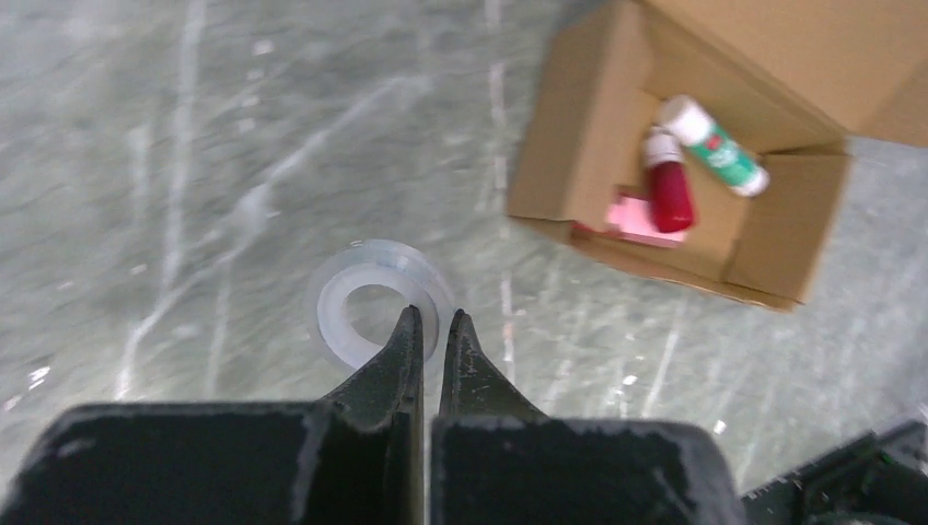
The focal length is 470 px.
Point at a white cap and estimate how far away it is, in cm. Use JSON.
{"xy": [684, 117], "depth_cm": 24.8}
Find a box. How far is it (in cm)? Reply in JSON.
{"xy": [803, 70], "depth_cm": 22.6}
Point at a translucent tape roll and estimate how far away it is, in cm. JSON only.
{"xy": [381, 263], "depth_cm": 14.9}
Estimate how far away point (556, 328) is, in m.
0.26
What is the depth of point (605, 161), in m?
0.20
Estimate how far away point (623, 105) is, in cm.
19.6
